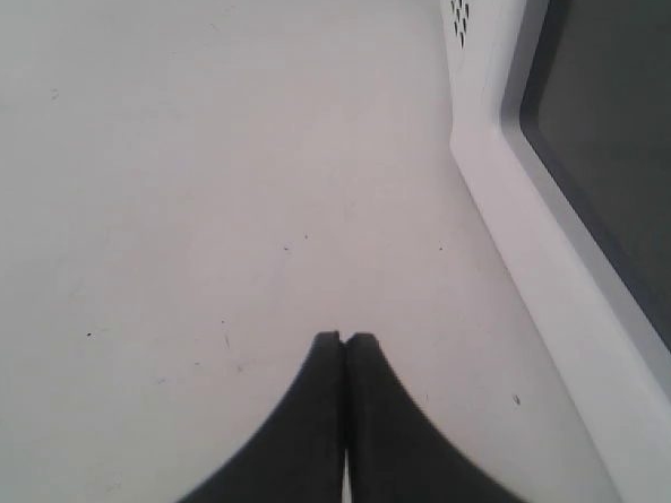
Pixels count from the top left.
From the lens, the spot at (652, 392) is about 19.3 cm away.
From where the picture was taken, the spot at (54, 19) is about 54.1 cm away.
Depth-wise, of the spot at (200, 409) and the spot at (157, 193), the nearer is the spot at (200, 409).
Between the spot at (129, 407) and the spot at (472, 181), the one more in the foreground is the spot at (129, 407).
